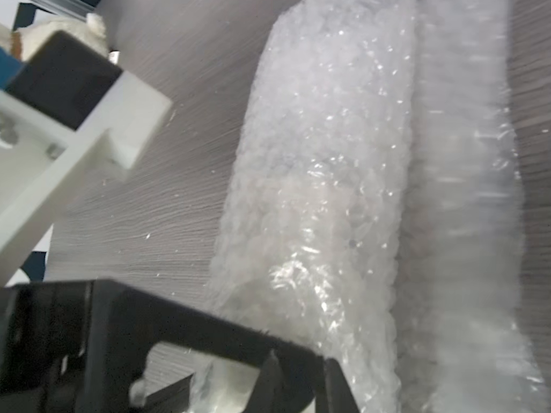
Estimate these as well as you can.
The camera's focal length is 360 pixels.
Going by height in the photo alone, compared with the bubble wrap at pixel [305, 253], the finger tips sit lower.
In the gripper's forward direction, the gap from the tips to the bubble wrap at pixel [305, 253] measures 4.7 centimetres.
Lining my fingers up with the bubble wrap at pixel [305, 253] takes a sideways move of 0.2 centimetres left.
